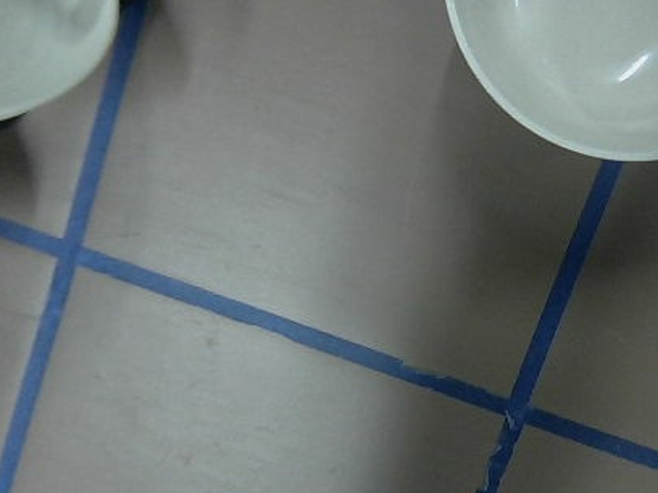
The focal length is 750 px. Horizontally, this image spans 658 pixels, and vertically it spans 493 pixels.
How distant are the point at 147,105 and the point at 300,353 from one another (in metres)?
0.144

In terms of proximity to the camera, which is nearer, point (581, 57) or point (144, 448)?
point (581, 57)

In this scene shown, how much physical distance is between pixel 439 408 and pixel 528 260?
8.8 centimetres

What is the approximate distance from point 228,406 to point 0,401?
0.119m

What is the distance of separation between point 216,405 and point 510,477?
156 mm

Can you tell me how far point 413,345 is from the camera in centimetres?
37.6

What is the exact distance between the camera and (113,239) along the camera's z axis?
388 millimetres

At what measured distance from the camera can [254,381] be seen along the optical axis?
39.0 cm

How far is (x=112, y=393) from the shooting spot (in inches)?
15.77

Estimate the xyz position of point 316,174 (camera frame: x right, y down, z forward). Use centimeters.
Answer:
(-0.6, -3.5, 36.9)

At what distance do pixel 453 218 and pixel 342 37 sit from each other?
0.334 feet

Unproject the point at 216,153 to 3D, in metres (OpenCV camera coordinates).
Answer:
(-0.054, -0.045, 0.374)

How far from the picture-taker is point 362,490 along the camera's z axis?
1.283ft

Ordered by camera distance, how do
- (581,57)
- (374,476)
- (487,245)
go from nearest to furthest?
(581,57)
(487,245)
(374,476)

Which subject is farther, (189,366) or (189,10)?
(189,366)

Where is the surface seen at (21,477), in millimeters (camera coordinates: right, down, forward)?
(-161, 122, 415)

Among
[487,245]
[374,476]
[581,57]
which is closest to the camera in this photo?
[581,57]

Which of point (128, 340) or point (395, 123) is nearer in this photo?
point (395, 123)

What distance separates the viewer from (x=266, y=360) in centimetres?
38.7

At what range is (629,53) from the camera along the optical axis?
0.335m

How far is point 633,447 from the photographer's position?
0.369m

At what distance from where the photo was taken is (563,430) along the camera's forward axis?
1.220 ft

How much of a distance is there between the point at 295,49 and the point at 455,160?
9.3cm
